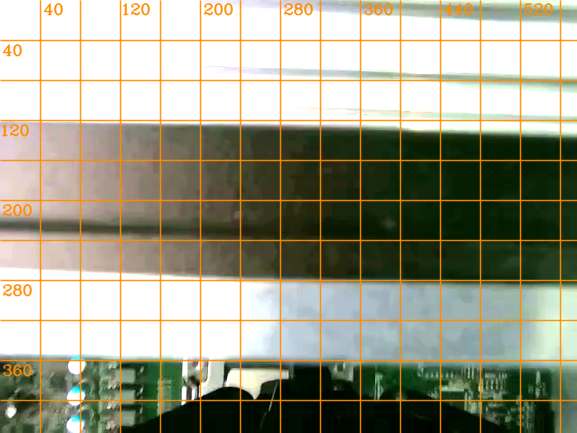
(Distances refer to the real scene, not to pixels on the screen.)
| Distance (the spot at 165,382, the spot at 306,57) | 0.19 metres |
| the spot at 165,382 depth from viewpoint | 0.18 metres |
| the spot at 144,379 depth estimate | 0.18 metres |
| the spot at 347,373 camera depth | 0.17 metres |
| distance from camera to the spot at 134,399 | 0.17 metres |
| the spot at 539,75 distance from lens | 0.20 metres |
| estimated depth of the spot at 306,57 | 0.20 metres |
